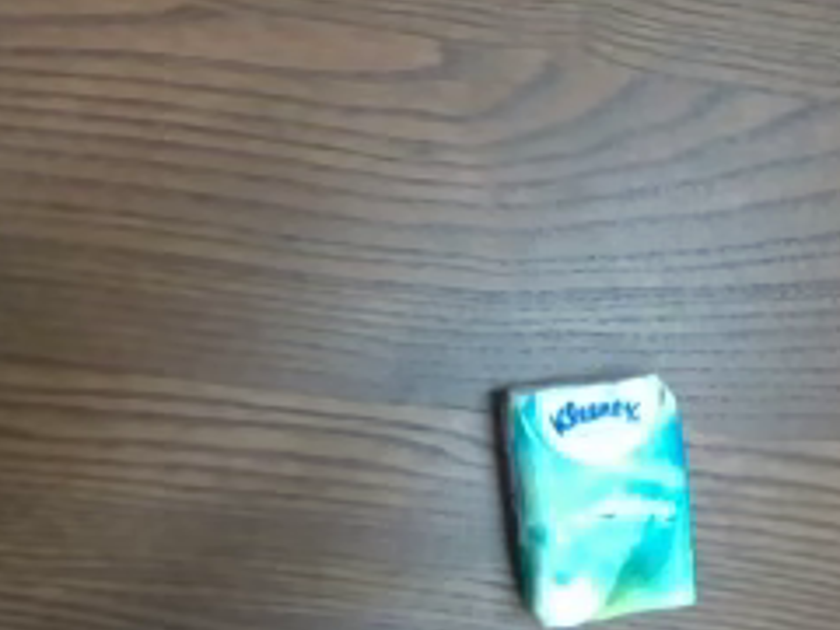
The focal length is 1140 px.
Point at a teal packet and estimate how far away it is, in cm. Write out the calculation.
Position in the image: (596, 439)
Opposite edges: (589, 385), (611, 618)
Size in the image = √((611 − 589)² + (618 − 385)²) = 234 px
Physical size ≈ 7.4 cm
Distance = focal length × physical size ÷ size in the image = 1140 × 7.4 ÷ 234 = 36.1 cm
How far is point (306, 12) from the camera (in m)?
0.376
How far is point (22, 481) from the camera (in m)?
0.360
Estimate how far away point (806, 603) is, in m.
0.395
